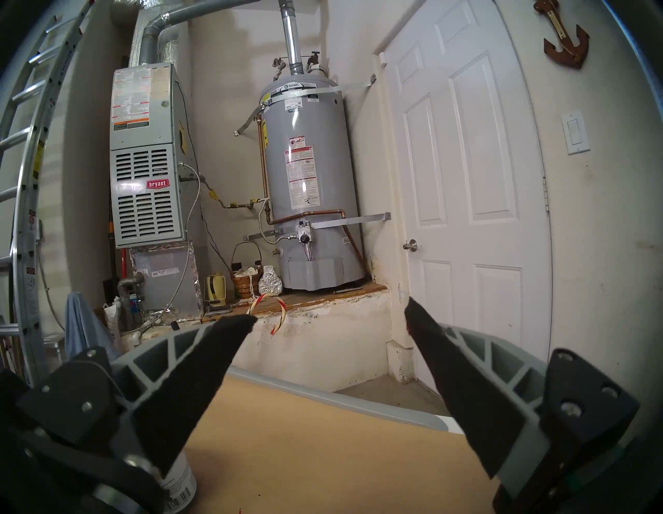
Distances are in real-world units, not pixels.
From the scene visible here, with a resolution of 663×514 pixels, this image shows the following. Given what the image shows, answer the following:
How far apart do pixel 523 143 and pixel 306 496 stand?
102.5cm

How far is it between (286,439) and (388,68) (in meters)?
1.73

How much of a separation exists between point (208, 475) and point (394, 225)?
144.1cm

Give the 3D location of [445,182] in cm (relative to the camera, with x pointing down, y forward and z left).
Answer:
(-31.1, 110.7, -53.3)

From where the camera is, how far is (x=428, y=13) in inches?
37.83

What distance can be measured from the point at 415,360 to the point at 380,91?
165.4 cm

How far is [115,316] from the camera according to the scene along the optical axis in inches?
45.37

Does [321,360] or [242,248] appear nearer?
[321,360]

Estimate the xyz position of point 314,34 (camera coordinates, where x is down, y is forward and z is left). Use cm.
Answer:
(-211.8, 218.2, 13.2)

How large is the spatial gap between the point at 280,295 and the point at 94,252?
1180mm

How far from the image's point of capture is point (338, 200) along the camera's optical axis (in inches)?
65.33

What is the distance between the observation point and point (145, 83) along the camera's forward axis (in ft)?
3.77

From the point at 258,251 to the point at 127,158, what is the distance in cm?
103.2

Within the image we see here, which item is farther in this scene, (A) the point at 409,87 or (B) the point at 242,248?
(B) the point at 242,248

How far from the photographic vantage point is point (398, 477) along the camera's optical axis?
195mm

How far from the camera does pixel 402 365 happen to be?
5.025 feet

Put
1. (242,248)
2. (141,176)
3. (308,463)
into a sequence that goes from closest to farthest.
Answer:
1. (308,463)
2. (141,176)
3. (242,248)

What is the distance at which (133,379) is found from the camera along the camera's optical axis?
0.07m

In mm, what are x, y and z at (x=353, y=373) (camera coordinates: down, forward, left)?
(789, 1579, -166)

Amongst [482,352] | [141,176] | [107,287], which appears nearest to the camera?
[482,352]

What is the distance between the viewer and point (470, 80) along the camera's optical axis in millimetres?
866

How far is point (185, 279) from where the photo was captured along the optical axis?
139.6 cm
